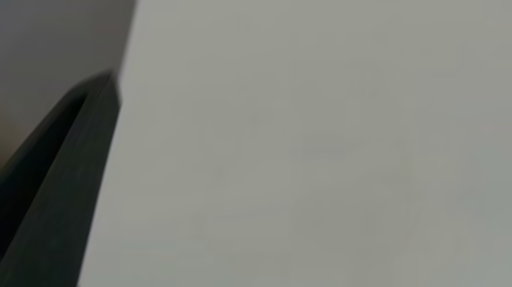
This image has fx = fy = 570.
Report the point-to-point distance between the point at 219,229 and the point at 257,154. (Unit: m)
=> Approximately 0.079 metres.
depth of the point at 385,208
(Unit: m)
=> 0.438 metres, roughly.
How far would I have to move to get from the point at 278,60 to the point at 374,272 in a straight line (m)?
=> Straight line: 0.256 metres.
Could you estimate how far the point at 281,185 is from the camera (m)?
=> Somewhere near 0.480 metres.
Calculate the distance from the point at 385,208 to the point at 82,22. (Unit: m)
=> It comes to 0.679 metres.
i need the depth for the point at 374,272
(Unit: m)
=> 0.408 metres or so.
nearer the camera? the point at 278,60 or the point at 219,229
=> The point at 219,229 sits closer.
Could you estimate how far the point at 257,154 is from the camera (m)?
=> Around 0.509 metres.
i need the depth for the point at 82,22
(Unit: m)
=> Around 0.938 metres.
